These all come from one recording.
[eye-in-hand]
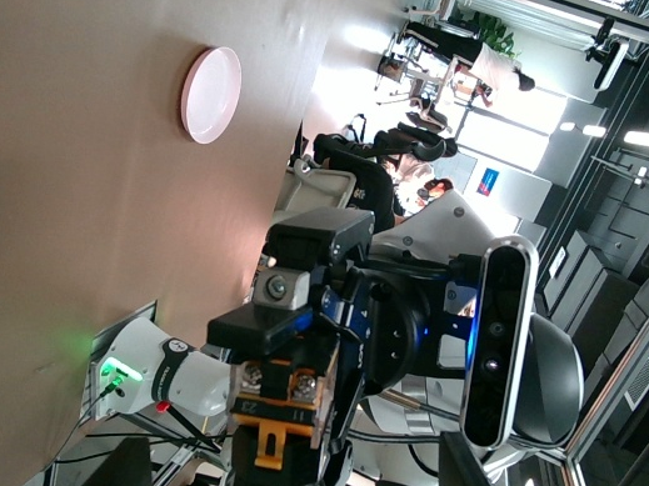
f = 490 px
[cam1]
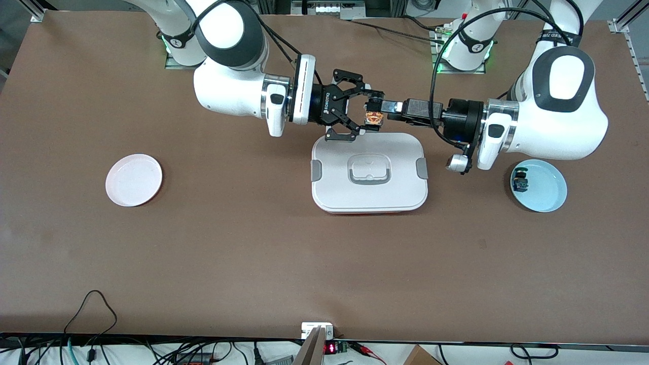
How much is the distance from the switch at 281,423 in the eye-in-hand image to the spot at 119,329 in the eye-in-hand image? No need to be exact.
~0.92 m

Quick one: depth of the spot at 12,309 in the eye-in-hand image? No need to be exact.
~0.67 m

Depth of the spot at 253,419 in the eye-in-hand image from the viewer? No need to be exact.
~0.14 m

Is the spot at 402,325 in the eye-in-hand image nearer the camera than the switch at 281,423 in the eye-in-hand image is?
no

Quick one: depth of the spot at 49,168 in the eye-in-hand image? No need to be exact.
~0.64 m

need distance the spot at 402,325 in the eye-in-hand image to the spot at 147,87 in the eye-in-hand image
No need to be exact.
~0.67 m

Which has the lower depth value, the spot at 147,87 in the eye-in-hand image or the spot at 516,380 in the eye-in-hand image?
the spot at 516,380 in the eye-in-hand image

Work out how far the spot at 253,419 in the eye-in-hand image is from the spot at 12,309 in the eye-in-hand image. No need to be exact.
~0.67 m

